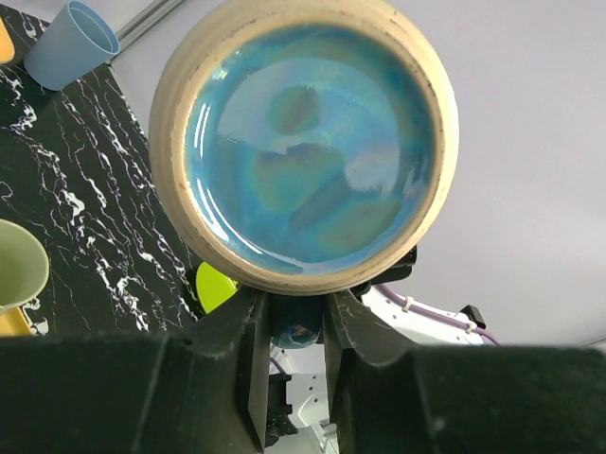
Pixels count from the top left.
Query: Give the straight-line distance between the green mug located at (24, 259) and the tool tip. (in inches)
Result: roughly 14.0 in
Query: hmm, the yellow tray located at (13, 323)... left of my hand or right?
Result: left
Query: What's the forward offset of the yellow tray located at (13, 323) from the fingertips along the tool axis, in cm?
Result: roughly 9.5 cm
